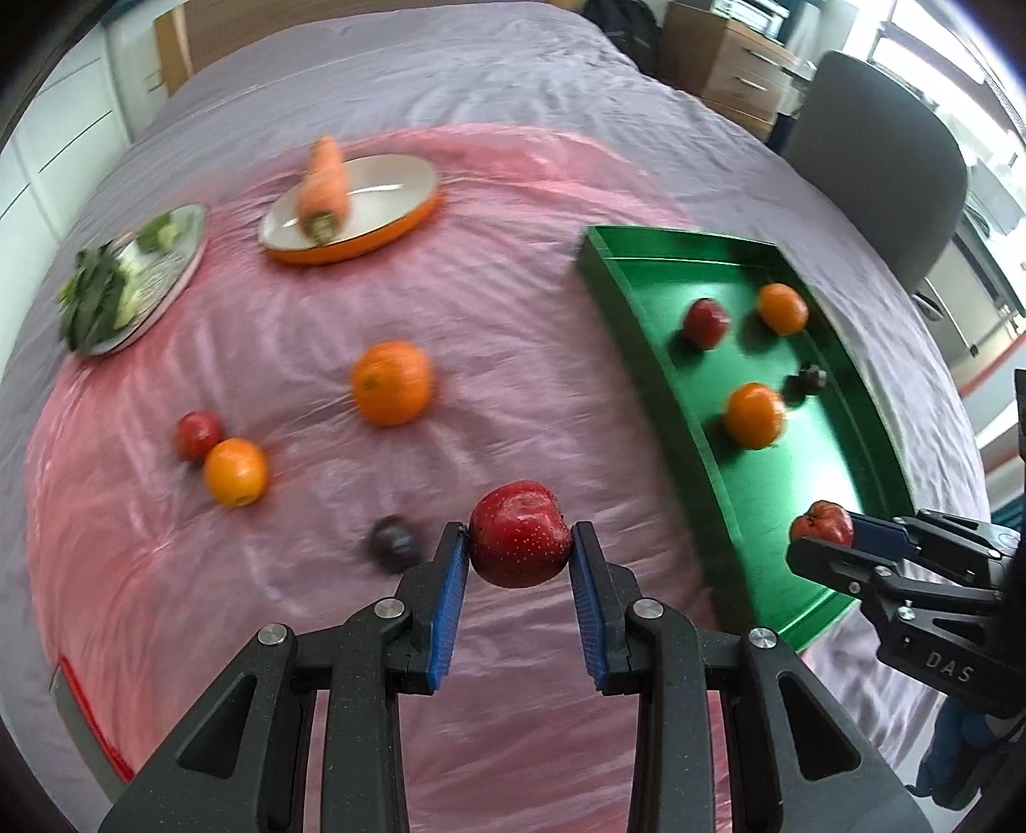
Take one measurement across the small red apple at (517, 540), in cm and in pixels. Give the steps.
Real size ≈ 3.1 cm
Edge pixels: (495, 490), (537, 584)
Size in the image = √((537 - 495)² + (584 - 490)²) = 103 px
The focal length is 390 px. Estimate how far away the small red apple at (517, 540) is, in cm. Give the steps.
Distance = focal length · real size / size in the image = 390 · 3.1 / 103 = 11.7 cm
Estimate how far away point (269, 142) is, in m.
0.344
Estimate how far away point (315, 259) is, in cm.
25.3
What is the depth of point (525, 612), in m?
0.174
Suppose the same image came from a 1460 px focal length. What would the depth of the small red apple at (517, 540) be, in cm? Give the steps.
Distance = focal length · real size / size in the image = 1460 · 3.1 / 103 = 43.9 cm
